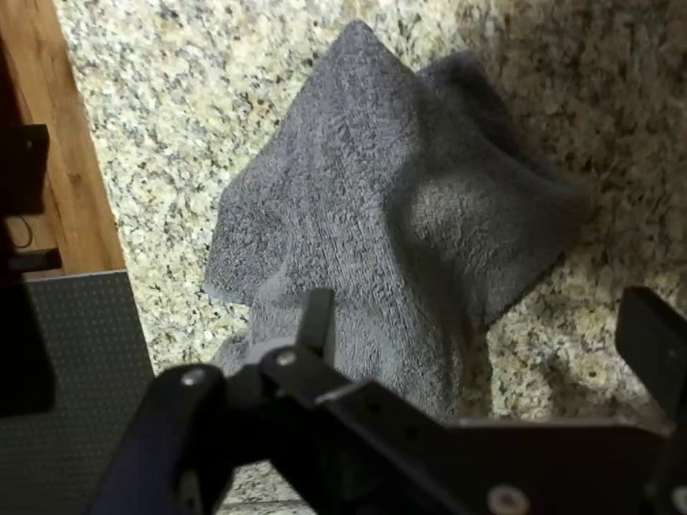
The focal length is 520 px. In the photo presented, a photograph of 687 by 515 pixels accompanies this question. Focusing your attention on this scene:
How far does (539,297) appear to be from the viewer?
433 mm

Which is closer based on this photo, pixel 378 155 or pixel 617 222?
pixel 378 155

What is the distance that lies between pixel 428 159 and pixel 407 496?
0.875 ft

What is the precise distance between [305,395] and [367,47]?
0.283m

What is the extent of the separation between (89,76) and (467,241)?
336 mm

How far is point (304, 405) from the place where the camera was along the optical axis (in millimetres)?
99

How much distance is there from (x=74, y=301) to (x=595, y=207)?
1503 mm

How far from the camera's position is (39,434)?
1.695 meters

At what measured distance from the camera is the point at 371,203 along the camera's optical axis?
313 mm

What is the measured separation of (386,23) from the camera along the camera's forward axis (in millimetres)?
396

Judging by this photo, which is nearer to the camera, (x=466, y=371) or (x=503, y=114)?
(x=503, y=114)

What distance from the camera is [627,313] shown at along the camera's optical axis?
0.150m

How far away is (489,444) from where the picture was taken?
0.284 feet

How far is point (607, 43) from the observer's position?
0.375 meters

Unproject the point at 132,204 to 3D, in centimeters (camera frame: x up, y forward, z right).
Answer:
(4.6, 47.4, -18.4)

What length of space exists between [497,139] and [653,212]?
0.452 ft

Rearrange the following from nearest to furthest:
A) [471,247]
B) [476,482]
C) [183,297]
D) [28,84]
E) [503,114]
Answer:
[476,482] < [471,247] < [503,114] < [183,297] < [28,84]

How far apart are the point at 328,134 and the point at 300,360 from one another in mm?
237

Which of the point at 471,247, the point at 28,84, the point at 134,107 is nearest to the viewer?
the point at 471,247

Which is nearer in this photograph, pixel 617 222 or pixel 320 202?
pixel 320 202

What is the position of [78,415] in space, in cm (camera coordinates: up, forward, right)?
(-48.1, 165.2, -79.9)

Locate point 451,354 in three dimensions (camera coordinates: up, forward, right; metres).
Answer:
(-0.070, 0.375, 0.078)

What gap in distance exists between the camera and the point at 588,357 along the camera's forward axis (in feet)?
1.440
